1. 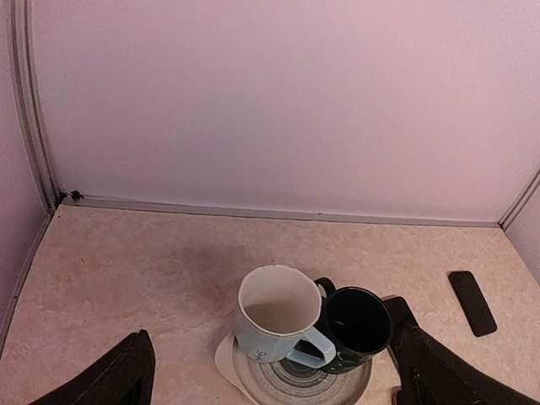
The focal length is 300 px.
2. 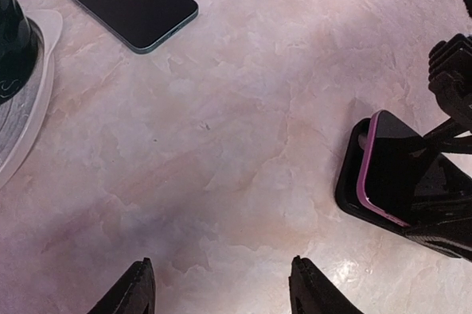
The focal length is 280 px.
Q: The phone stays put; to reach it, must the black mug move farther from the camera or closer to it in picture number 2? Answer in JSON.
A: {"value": "farther"}
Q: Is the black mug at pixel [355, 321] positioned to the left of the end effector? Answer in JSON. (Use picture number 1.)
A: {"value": false}
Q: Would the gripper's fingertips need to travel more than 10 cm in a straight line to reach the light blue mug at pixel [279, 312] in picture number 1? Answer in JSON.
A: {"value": true}
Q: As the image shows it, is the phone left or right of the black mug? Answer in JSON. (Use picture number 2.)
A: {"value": "right"}
